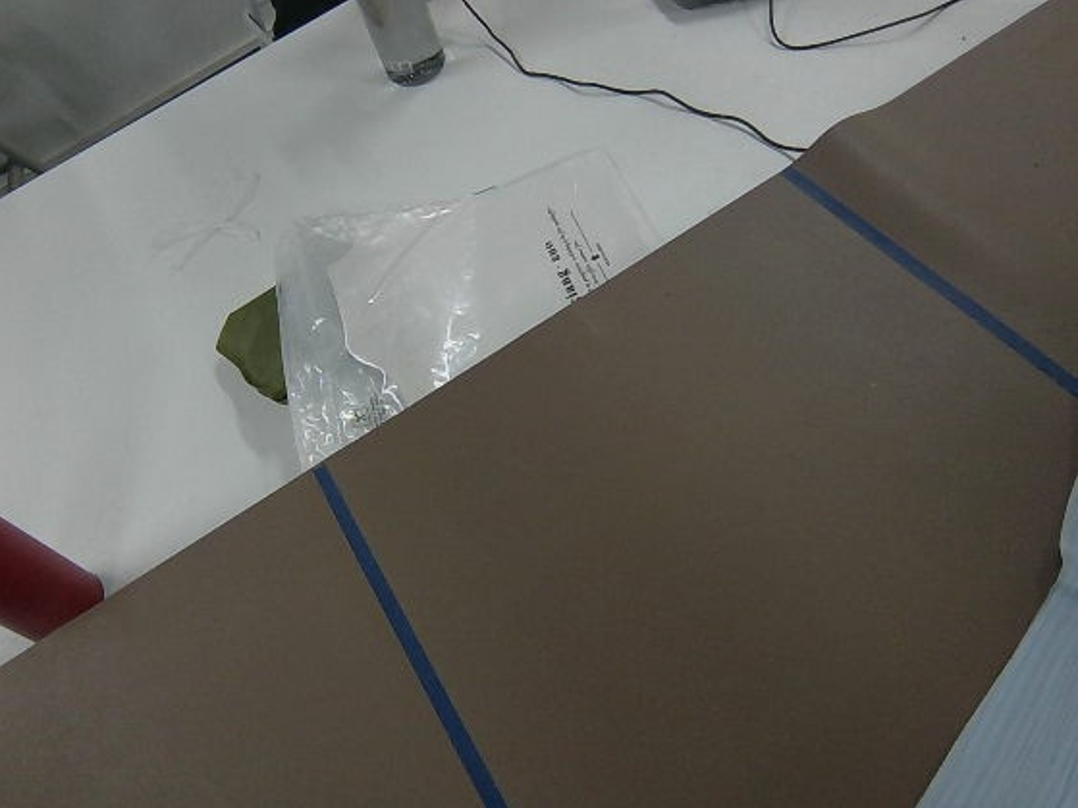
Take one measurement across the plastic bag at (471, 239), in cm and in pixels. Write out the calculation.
Physical size ~ 36.1 cm
Endpoints: (283, 358), (605, 156)
Size in pixels = sqrt((605 - 283)**2 + (358 - 156)**2) = 380 px
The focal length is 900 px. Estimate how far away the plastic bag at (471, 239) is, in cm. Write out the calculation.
Depth = focal length * physical size / size in pixels = 900 * 36.1 / 380 = 85.5 cm
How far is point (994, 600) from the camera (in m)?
0.463
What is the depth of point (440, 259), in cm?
81.6
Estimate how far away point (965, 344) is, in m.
0.548
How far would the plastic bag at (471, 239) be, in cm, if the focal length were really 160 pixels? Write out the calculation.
Depth = focal length * physical size / size in pixels = 160 * 36.1 / 380 = 15.2 cm
